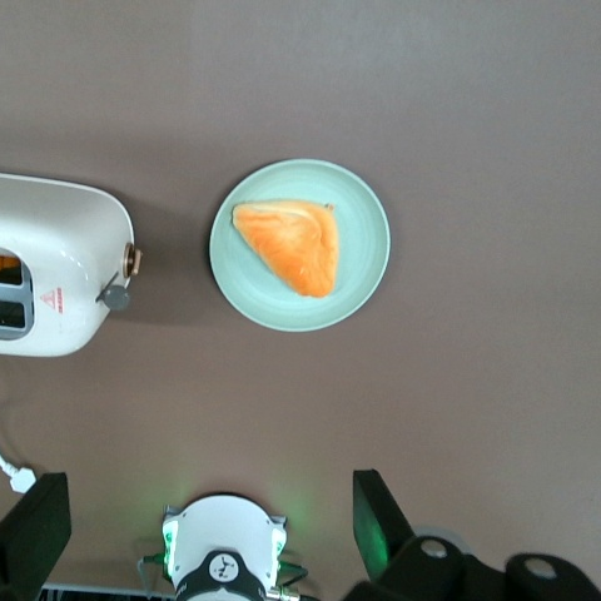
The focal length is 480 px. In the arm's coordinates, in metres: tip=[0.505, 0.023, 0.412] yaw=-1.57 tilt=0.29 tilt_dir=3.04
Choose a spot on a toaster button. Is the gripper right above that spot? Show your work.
Toaster button: pixel (117, 297)
Where the gripper would land: (248, 198)
Gap right in the picture ≈ -0.115 m
Gap up in the picture ≈ -0.059 m
Picture right, in the arm's axes = (cos(yaw), sin(yaw)) = (cos(-1.57), sin(-1.57)) = (0.001, -1.000)
Picture up, in the arm's axes = (-sin(yaw), cos(yaw)) = (1.000, 0.001)
Move = gap right × picture right + gap up × picture up = -0.115 × (0.001, -1.000) + (-0.059) × (1.000, 0.001) = (-0.059, 0.115) m
New position = tip + move = (0.505, 0.023) + (-0.059, 0.115) = (0.446, 0.138) m
Length of the move = √((-0.059)² + 0.115²) = 0.129 m
Lined up (within 0.02 m)? 0.129 ≥ 0.02, so no
